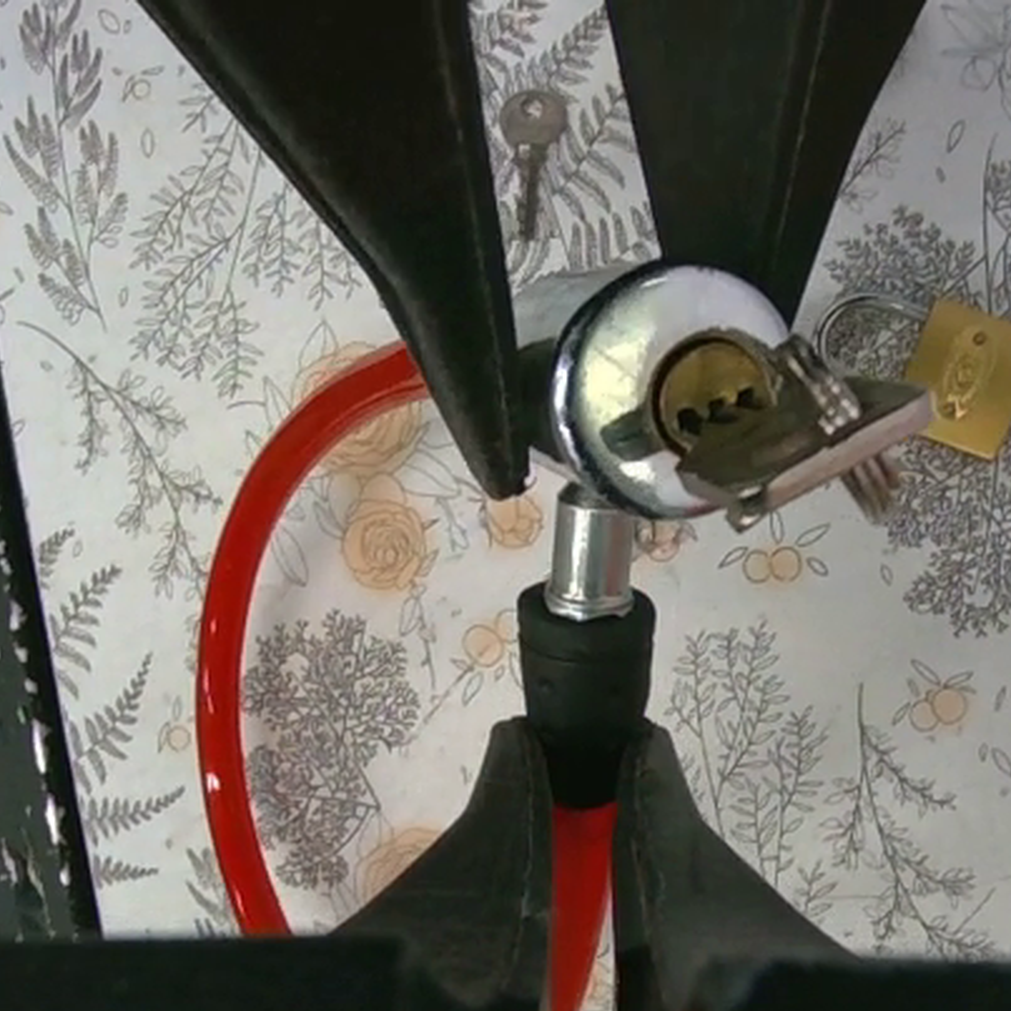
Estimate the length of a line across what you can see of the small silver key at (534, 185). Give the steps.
True size ≈ 4.2 cm
Edge pixels: (534, 91), (534, 237)
Size in the image = 237 - 91 = 146 px
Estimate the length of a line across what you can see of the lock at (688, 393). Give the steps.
True size ≈ 3.7 cm
Edge pixels: (531, 376), (928, 421)
Size in the image = √((928 - 531)² + (421 - 376)²) = 400 px
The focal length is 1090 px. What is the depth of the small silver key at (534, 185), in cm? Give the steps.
Depth = focal length × true size / size in the image = 1090 × 4.2 / 146 = 31.4 cm
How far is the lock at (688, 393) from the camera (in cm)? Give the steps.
Depth = focal length × true size / size in the image = 1090 × 3.7 / 400 = 10.1 cm
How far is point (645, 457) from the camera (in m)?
0.101
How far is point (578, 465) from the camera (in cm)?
10.3
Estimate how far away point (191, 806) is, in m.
0.338
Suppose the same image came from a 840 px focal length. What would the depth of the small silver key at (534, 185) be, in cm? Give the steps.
Depth = focal length × true size / size in the image = 840 × 4.2 / 146 = 24.2 cm
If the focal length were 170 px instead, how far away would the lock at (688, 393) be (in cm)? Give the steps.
Depth = focal length × true size / size in the image = 170 × 3.7 / 400 = 1.6 cm
